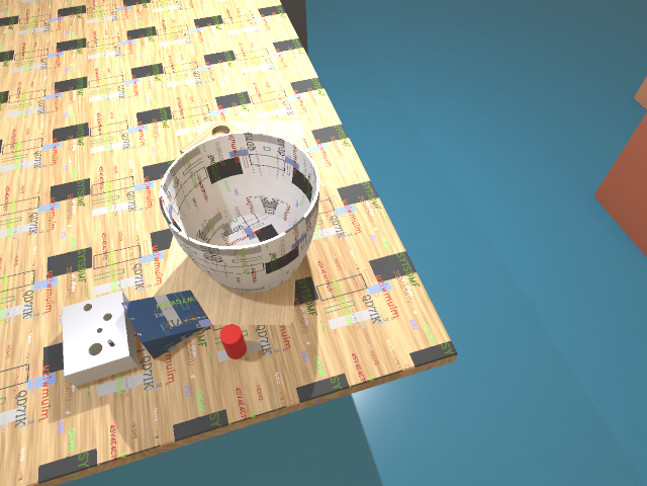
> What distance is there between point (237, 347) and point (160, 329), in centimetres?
11.0 cm.
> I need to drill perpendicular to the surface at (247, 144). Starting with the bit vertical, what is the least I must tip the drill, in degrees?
88 degrees.
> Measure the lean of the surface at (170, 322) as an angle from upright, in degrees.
60 degrees.
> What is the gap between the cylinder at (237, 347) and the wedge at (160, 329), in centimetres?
4.1 cm.
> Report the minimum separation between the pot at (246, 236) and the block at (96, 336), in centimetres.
10.8 cm.
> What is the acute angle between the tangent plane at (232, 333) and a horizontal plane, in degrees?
0 degrees.
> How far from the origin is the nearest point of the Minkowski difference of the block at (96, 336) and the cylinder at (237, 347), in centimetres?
12.1 cm.
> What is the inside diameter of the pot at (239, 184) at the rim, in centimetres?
21.0 cm.
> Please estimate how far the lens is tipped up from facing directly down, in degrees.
37 degrees.
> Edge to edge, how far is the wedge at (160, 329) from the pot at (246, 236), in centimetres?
3.6 cm.
